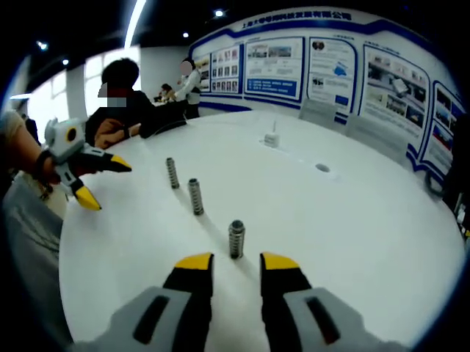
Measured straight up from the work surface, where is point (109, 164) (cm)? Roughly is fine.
7 centimetres.
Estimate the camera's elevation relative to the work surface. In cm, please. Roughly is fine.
17 centimetres.
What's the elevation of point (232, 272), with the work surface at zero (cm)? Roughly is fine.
0 centimetres.
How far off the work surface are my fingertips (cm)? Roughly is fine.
4 centimetres.
